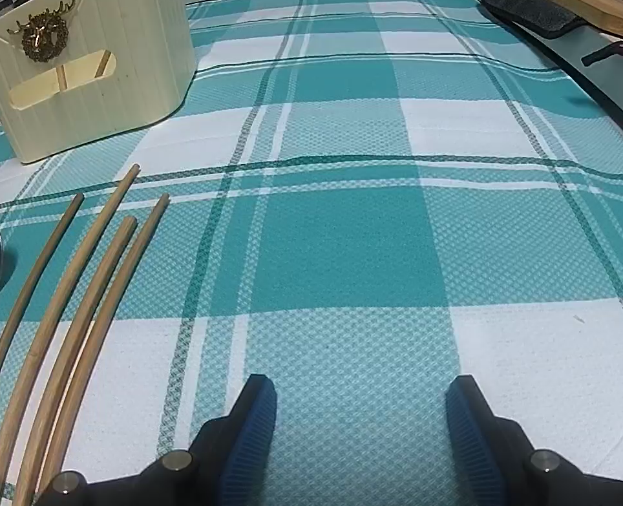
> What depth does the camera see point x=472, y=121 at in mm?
232 millimeters from the camera.
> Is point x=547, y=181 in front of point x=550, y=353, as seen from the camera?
no
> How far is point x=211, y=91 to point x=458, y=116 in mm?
About 191 millimeters apart.
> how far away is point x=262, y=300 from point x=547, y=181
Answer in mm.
I get 161 millimeters.
